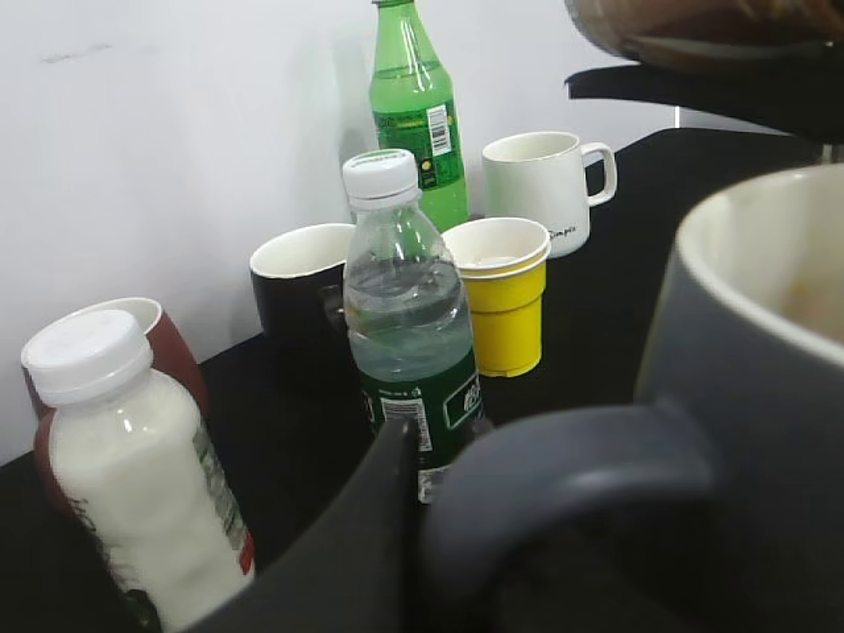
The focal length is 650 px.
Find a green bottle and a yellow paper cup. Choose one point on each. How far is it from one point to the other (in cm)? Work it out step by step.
Green bottle: at (417, 106), depth ≈ 45.6 cm
Yellow paper cup: at (503, 292), depth ≈ 38.0 cm
Difference across the image ≈ 14.0 cm
Depth difference = 45.6 − 38.0 = 7.6 cm
Distance = √(difference across the image² + depth difference²) = √(14.0² + 7.6²) = 15.9 cm
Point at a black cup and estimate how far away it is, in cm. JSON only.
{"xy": [300, 276], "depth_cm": 39.3}
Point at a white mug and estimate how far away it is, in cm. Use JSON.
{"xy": [538, 185], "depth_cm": 53.2}
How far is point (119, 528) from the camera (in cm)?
24.1
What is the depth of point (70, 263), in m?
0.416
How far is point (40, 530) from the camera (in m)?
0.348
